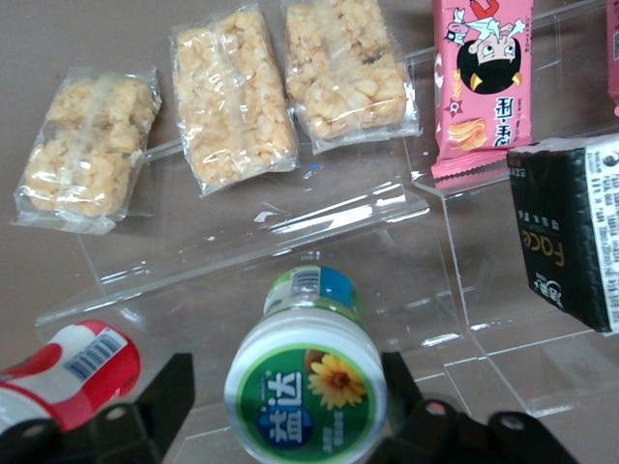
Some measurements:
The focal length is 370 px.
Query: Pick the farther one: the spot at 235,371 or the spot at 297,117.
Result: spot at 297,117
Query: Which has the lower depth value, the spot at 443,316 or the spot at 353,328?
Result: spot at 353,328
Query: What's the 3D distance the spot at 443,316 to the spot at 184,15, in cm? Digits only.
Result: 29.2
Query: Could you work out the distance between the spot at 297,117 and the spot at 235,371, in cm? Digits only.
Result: 16.7
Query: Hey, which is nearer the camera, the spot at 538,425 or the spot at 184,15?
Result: spot at 538,425
